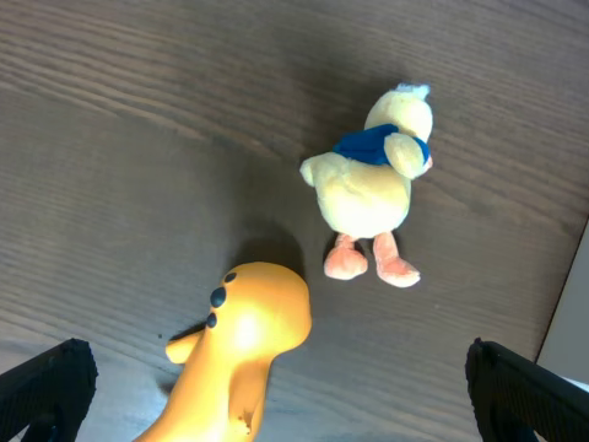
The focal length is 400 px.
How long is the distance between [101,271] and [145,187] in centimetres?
7.3

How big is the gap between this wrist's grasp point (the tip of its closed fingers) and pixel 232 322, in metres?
0.15

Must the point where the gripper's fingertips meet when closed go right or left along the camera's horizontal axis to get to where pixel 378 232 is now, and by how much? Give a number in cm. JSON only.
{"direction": "right", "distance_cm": 6.3}

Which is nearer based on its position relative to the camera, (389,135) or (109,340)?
(389,135)

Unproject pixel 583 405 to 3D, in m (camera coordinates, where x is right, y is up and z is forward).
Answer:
(0.046, -0.030, 0.065)

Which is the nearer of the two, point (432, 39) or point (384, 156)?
point (384, 156)

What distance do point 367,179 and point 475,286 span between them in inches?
5.59

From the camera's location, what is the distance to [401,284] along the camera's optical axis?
27.7cm

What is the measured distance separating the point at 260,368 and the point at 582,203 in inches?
12.09

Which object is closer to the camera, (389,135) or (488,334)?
(389,135)

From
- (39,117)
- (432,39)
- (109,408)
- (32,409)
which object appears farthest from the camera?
(432,39)

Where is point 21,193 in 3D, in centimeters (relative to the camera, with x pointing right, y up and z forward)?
(-21.1, 2.1, 29.7)

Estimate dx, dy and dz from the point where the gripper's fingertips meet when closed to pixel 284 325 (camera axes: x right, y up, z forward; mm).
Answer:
(-2, -31, 153)

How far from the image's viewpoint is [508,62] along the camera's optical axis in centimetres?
36.4

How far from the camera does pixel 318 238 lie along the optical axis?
0.32 m

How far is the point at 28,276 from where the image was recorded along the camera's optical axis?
288 millimetres

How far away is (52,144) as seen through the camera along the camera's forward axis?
1.001 feet

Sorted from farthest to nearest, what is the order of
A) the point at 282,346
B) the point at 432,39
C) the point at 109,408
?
the point at 432,39
the point at 109,408
the point at 282,346

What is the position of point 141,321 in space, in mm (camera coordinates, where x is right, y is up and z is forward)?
(-114, -75, 293)

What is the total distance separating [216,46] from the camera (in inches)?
13.17

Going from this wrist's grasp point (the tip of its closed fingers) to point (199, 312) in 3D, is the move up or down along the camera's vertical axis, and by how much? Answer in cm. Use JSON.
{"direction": "down", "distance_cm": 3.5}

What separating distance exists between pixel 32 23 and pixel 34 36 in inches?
0.46

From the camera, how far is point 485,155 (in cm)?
34.7

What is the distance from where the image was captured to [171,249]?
0.30 meters

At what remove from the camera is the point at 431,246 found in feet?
1.07

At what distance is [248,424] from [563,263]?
0.29m

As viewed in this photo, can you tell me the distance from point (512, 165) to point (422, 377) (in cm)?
19.4
